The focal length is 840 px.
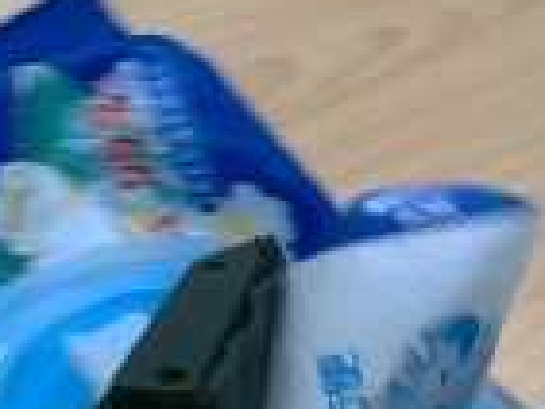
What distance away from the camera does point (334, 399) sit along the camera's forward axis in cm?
9.3

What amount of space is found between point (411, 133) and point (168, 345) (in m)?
0.194

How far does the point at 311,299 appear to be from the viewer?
96 mm

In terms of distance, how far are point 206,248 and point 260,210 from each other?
0.67 inches

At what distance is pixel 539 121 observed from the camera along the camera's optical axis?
28.1cm

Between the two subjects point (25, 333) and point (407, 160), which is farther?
point (407, 160)

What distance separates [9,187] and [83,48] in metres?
0.034

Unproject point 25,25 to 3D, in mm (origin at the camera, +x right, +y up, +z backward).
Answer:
(-49, 36, -183)

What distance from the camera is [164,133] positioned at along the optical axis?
0.175m

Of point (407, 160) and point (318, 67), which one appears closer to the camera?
point (407, 160)

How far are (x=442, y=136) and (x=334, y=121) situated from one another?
0.116 feet

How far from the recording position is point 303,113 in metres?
0.260

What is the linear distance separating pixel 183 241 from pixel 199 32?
125 mm

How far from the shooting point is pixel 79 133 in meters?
0.171

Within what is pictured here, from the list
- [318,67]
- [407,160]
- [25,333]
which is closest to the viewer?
[25,333]

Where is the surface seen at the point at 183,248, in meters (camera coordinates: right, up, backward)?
(-0.016, -0.009, -0.166)

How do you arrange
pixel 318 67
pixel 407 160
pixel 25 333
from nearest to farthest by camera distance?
1. pixel 25 333
2. pixel 407 160
3. pixel 318 67

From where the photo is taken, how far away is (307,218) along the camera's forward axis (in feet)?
0.588

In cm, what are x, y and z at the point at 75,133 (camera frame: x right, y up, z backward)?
(-3.7, 1.3, -17.1)

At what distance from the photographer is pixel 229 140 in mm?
176

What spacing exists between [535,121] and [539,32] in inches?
2.31

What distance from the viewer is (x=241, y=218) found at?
0.586 ft
